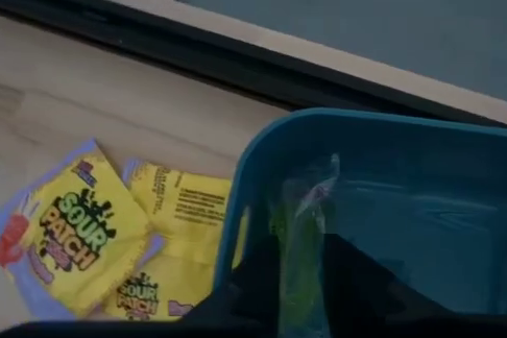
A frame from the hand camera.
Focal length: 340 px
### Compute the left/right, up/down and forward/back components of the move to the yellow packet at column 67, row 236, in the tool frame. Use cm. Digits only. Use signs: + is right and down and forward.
-10.7, 2.5, 5.3

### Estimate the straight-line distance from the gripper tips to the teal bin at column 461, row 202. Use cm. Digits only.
9.9

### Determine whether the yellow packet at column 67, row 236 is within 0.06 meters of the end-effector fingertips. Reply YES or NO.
NO

